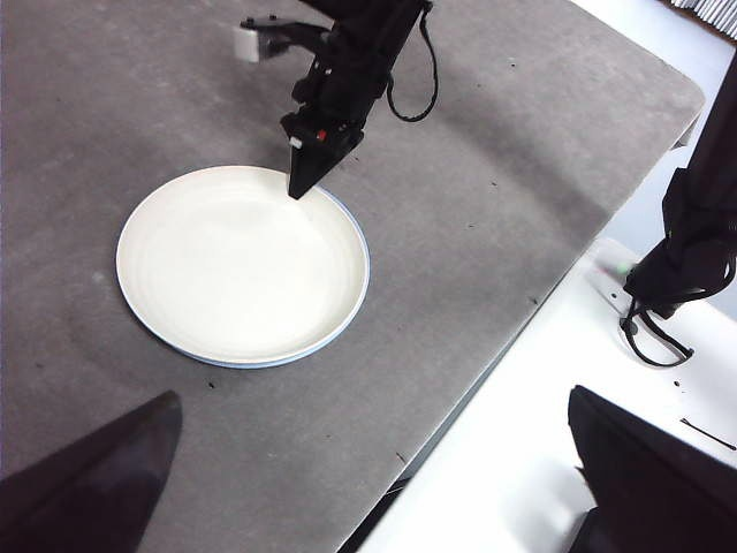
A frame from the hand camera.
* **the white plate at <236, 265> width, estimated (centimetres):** 21.7
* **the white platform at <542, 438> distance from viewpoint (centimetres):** 45.0
